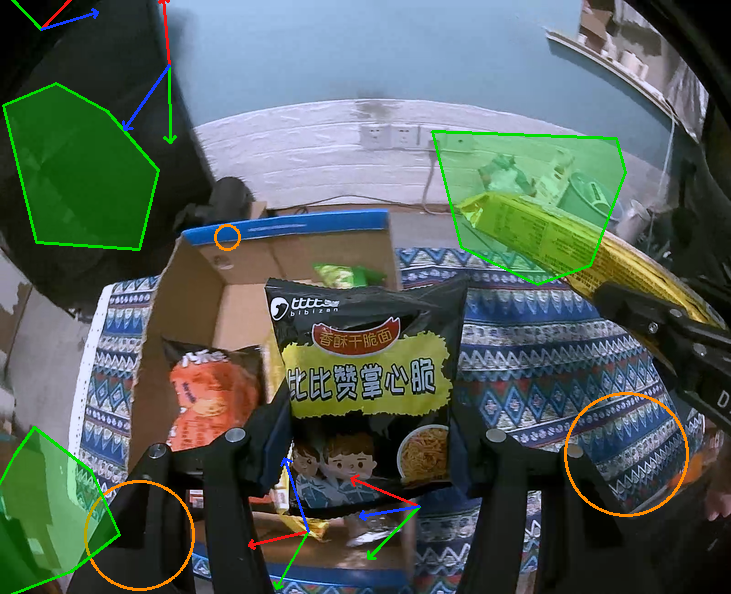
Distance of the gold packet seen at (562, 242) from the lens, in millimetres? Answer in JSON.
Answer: {"answer_mm": 125}
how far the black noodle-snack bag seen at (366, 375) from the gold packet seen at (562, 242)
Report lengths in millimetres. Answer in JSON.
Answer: {"answer_mm": 129}
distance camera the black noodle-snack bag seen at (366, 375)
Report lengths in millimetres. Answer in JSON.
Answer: {"answer_mm": 98}
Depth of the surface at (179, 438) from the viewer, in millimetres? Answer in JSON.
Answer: {"answer_mm": 149}
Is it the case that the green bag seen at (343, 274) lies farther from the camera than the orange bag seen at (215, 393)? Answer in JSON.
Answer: {"answer": true}
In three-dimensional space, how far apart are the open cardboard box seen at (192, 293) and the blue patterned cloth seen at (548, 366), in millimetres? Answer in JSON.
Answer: {"answer_mm": 439}
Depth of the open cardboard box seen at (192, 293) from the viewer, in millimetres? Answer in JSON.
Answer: {"answer_mm": 275}
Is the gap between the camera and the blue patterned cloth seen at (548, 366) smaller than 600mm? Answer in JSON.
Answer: {"answer": true}
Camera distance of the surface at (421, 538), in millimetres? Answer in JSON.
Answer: {"answer_mm": 194}
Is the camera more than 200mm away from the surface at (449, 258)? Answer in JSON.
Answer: {"answer": true}
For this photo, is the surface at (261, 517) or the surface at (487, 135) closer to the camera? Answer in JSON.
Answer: {"answer": "surface at (261, 517)"}
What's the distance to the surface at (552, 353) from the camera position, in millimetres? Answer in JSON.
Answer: {"answer_mm": 303}
